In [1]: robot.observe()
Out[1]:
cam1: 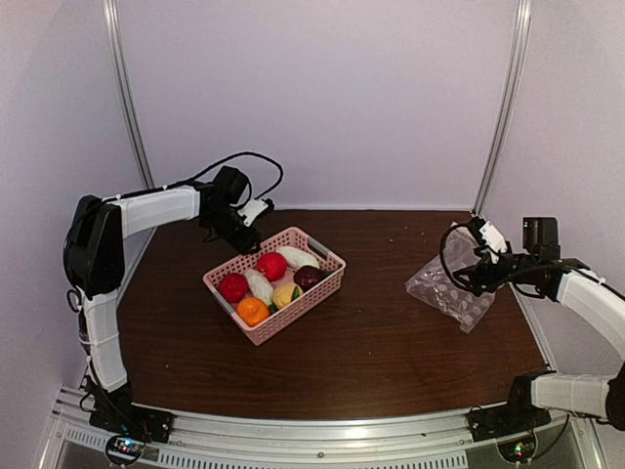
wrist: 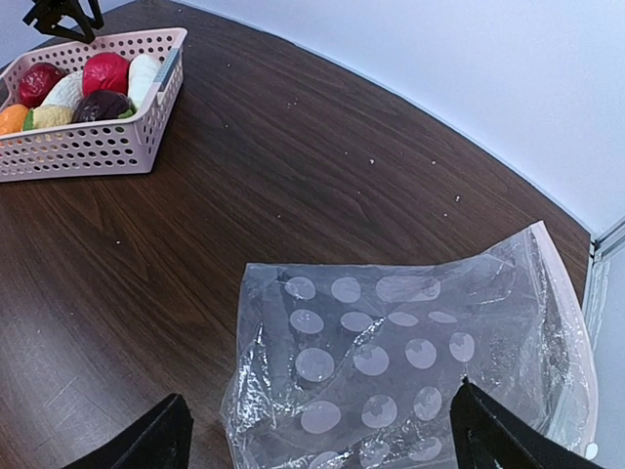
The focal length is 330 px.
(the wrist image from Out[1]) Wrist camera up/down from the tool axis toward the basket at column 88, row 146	up
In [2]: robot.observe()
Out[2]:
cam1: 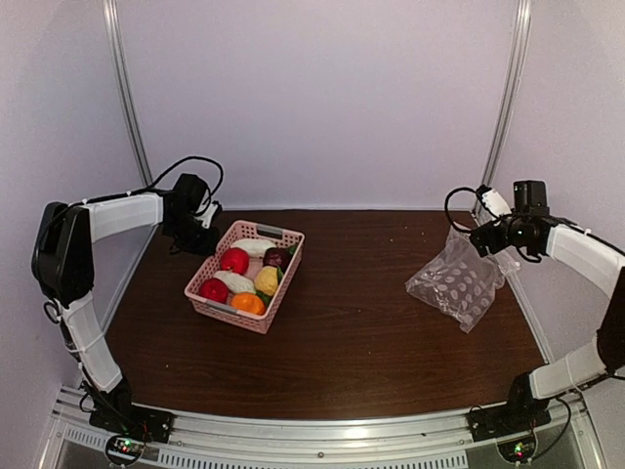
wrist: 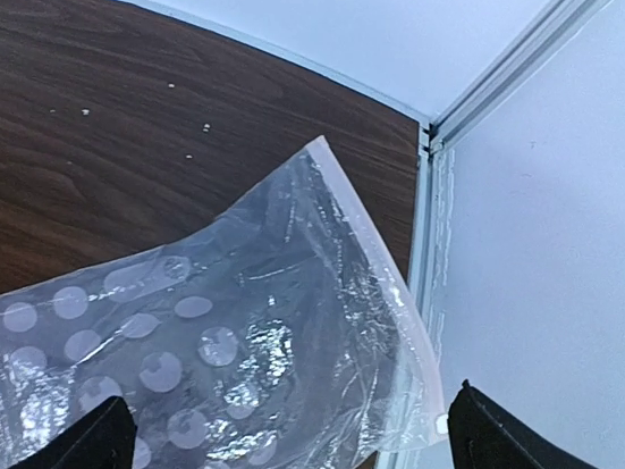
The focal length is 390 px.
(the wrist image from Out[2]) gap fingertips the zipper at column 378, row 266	0.186 m
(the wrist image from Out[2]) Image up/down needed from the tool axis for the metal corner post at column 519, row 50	up
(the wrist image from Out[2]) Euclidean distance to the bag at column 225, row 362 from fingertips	0.154 m
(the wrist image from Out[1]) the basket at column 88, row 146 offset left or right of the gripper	0.237 m to the left
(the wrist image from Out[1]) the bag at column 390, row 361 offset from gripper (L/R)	0.052 m to the right
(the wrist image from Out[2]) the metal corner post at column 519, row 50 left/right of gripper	right
